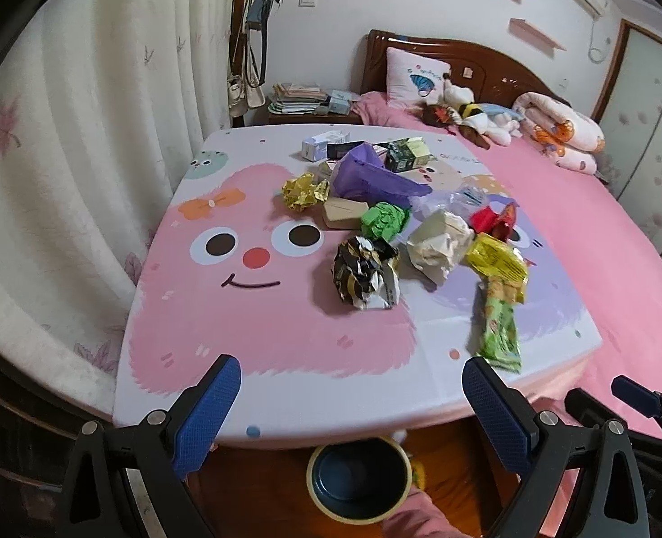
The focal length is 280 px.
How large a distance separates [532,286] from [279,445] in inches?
15.38

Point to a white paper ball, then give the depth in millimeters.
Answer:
(438, 245), 272 millimeters

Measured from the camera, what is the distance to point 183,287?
29.9cm

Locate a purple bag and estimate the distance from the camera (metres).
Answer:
[370, 182], 0.374 metres

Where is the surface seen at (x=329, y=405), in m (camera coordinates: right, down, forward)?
(-0.003, 0.121, 0.227)

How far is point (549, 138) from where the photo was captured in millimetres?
1189

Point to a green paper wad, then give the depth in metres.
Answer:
(384, 218), 0.321 metres

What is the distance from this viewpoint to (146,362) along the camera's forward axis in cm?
23.4

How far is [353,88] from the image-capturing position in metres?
1.40

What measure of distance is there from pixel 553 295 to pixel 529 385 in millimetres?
161

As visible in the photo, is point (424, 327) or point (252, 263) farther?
point (252, 263)

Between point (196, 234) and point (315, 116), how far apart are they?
109.1cm

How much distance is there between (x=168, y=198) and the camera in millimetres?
474

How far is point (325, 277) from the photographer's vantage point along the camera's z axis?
32.0 cm

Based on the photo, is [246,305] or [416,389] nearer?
[416,389]

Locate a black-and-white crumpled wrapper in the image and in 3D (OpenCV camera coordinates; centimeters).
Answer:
(366, 273), at (3.5, 0.5, 27.1)

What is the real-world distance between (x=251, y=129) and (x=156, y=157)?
0.27 metres

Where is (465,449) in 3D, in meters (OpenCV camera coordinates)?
(0.446, 0.605, 0.708)

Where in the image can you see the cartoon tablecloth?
[258,317]

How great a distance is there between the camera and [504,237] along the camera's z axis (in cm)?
35.4

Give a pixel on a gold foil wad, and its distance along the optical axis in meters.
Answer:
(304, 192), 0.359 meters

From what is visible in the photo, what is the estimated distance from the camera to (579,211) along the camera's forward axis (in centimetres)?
84.3

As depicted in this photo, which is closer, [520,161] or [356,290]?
[356,290]
